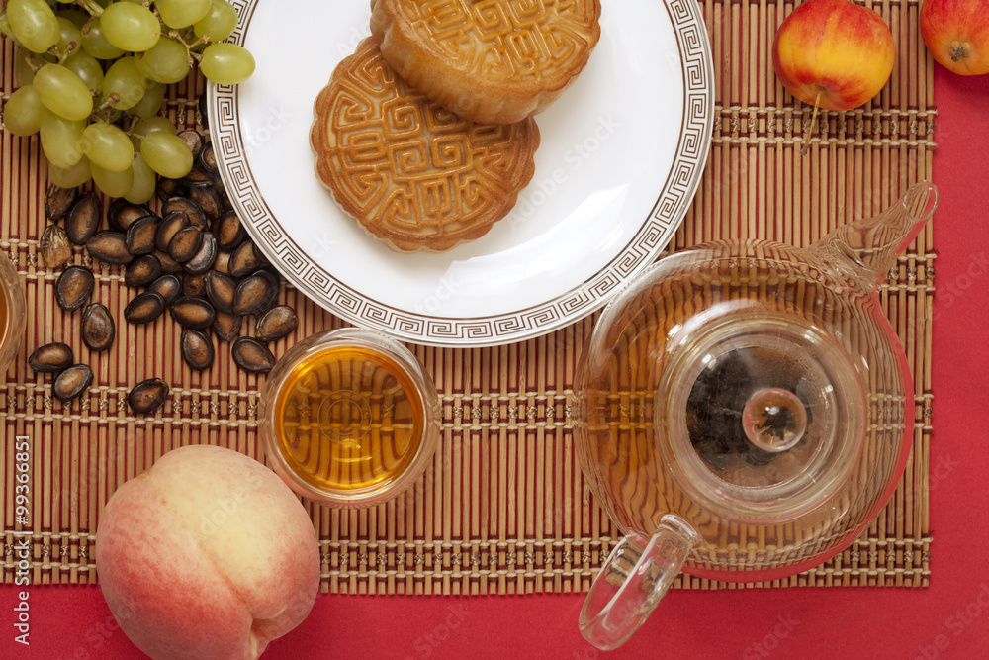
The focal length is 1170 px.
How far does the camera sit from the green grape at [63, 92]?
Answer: roughly 38.9 centimetres
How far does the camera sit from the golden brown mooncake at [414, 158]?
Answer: roughly 42.4 centimetres
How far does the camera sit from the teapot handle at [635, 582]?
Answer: roughly 33.8 centimetres
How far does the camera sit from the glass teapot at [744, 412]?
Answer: roughly 32.9 centimetres
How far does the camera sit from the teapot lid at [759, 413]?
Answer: roughly 32.8 centimetres
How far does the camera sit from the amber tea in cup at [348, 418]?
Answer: roughly 42.8 centimetres
